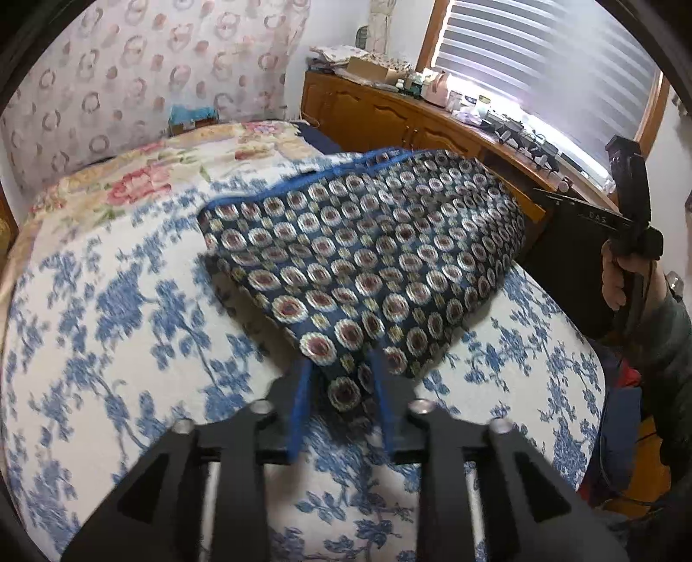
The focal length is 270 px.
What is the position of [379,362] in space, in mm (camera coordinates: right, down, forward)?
(16, 32, 110)

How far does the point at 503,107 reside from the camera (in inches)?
43.47

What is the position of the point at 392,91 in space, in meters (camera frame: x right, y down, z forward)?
(0.301, -1.197, 1.278)

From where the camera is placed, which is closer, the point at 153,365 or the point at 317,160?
the point at 153,365

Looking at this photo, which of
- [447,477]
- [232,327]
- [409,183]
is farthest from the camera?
[409,183]

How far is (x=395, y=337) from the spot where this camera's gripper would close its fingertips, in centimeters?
3.5

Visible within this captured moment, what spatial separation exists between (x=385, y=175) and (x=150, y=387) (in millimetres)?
268

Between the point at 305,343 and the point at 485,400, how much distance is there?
0.445 feet

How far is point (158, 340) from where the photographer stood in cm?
14.3

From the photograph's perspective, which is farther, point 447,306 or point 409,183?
point 409,183

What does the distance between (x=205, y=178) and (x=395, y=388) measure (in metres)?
0.906

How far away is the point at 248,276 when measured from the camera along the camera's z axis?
147 millimetres

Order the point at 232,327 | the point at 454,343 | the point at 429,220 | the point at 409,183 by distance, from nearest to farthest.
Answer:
the point at 232,327
the point at 454,343
the point at 429,220
the point at 409,183

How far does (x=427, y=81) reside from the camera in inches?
47.99

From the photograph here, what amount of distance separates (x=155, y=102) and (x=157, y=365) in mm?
1931

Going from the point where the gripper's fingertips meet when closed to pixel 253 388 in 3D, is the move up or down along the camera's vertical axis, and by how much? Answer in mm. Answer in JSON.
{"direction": "down", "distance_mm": 23}

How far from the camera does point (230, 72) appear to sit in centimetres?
125.2

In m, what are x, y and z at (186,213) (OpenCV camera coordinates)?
(-0.154, -0.073, 0.221)

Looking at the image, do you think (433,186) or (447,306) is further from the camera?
(433,186)

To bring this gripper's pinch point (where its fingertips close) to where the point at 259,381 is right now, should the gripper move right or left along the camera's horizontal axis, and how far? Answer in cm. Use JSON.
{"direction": "left", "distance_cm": 4.9}

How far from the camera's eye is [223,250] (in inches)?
6.09

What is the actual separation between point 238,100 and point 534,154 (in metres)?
1.913

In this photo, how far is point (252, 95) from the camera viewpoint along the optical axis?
1483 millimetres

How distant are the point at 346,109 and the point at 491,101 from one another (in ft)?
3.121

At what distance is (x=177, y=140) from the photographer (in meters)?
0.904

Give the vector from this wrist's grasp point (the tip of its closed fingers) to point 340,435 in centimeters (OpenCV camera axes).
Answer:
(-0.1, 4.8, 0.2)

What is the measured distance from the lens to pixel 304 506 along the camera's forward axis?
0.103m
